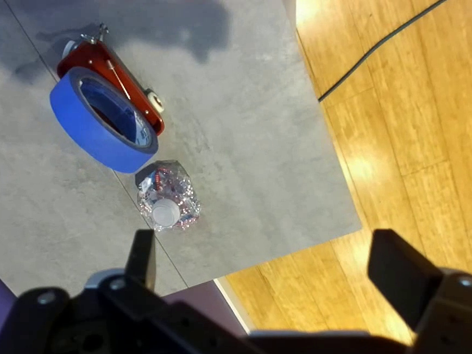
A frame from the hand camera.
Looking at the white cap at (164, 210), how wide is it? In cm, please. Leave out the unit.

2.8

